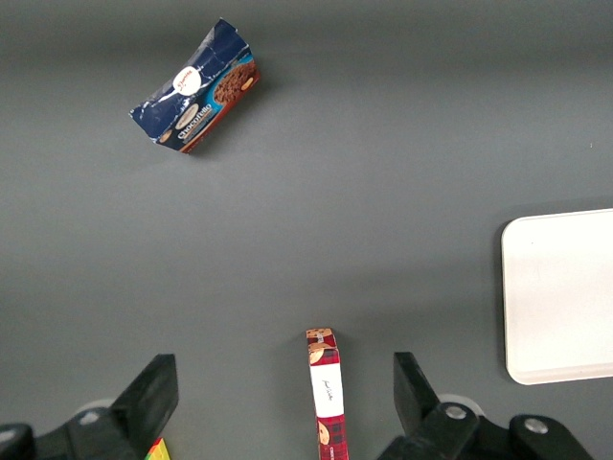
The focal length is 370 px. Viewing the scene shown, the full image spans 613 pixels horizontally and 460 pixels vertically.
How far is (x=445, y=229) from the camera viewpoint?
56.2cm

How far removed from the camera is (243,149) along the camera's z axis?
0.542m

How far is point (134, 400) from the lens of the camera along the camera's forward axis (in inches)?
4.53

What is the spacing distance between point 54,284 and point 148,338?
0.535 feet

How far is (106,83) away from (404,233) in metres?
0.483

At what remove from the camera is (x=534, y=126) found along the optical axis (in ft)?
1.798

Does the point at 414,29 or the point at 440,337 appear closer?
the point at 414,29

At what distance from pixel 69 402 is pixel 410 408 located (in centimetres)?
64.7

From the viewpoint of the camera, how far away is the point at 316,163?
54.7 centimetres

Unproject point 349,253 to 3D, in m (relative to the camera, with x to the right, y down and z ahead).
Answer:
(0.060, 0.028, 0.564)

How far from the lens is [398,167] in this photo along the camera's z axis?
21.67 inches

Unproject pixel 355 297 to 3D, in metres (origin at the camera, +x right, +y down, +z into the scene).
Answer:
(0.072, 0.096, 0.572)

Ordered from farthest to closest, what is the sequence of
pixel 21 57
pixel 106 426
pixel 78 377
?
pixel 78 377, pixel 21 57, pixel 106 426

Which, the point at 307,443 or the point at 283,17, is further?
the point at 307,443

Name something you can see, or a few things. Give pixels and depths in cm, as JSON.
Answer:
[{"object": "tray", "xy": [565, 297], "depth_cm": 57.8}, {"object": "red cookie box", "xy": [326, 398], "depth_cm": 50.8}]

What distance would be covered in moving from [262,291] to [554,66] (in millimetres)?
543

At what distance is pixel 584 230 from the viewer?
1.860 ft

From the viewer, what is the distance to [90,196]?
543mm
